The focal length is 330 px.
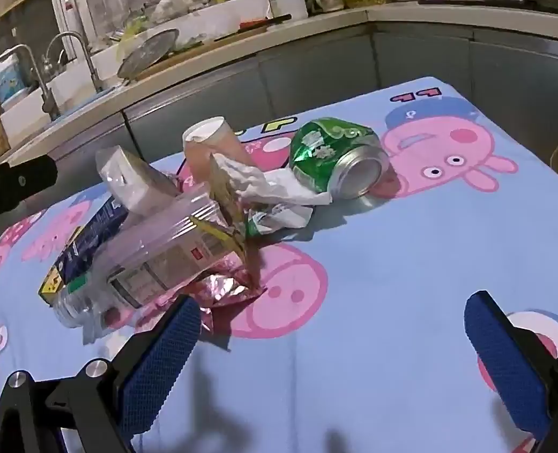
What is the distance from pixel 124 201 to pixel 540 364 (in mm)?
299

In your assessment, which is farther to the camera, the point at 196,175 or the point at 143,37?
the point at 143,37

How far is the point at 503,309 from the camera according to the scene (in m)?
0.177

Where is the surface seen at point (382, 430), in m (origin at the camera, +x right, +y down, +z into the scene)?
(0.054, 0.118, 0.155)

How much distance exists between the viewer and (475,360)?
163 millimetres

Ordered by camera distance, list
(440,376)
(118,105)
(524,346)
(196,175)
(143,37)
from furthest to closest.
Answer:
1. (143,37)
2. (118,105)
3. (196,175)
4. (440,376)
5. (524,346)

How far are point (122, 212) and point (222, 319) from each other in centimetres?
14.3

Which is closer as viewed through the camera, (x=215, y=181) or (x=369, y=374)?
(x=369, y=374)

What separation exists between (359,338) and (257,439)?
96 mm

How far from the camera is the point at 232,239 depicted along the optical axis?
25.6 cm

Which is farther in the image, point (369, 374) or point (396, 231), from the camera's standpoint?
point (396, 231)

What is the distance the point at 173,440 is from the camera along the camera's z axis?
0.186m

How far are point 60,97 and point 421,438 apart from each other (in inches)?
57.07

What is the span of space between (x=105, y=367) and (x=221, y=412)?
14.9 cm

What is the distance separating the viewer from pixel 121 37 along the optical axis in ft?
3.491

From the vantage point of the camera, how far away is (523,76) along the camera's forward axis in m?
0.478

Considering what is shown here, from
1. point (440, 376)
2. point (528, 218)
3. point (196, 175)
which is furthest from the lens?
point (196, 175)

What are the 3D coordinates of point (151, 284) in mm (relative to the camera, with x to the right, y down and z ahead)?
(-110, 50, 267)

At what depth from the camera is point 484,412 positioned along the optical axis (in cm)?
13.8

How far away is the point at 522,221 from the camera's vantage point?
0.216 m

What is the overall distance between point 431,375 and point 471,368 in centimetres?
2.6

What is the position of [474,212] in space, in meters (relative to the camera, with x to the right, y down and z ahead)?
(0.165, -0.010, 0.244)

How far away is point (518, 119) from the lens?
54.7 cm
